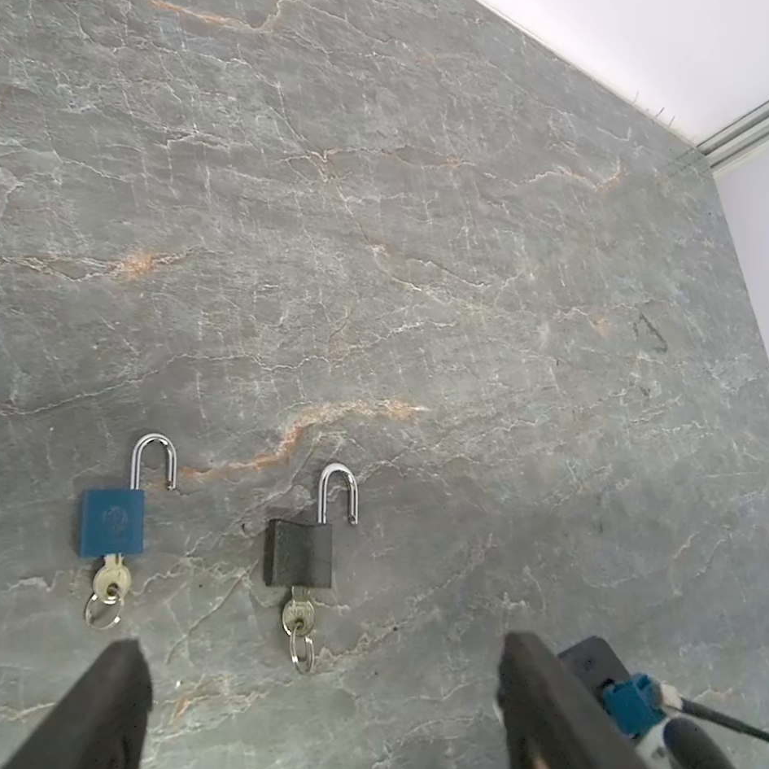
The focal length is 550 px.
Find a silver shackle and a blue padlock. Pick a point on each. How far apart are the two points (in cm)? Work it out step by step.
Silver shackle: pixel (154, 437), depth ≈ 24.9 cm
Blue padlock: pixel (111, 508), depth ≈ 22.5 cm
Offset in the image plane ≈ 2.7 cm
Depth offset = 24.9 - 22.5 = 2.4 cm
Straight-line distance = √(offset in the image plane² + depth offset²) = √(2.7² + 2.4²) = 3.6 cm
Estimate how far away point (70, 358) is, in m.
0.25
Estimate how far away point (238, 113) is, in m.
0.34
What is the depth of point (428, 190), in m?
0.41
